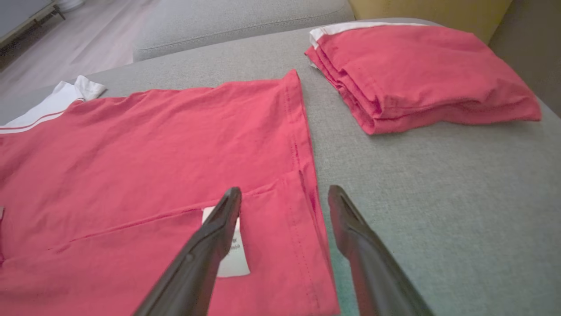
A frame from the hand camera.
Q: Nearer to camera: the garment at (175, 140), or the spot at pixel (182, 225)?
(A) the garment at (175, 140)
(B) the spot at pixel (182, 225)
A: B
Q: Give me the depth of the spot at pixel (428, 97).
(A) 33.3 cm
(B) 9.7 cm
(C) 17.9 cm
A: C
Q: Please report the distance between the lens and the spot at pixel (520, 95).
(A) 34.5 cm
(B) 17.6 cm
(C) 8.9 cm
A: B
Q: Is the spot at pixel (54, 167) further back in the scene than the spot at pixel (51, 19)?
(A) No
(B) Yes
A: A
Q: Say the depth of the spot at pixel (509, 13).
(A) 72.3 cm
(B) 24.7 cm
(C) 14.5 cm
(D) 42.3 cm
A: D
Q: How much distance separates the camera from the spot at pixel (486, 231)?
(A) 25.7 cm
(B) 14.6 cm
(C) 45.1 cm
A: B
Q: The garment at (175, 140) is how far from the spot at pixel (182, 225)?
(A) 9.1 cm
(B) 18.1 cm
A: A
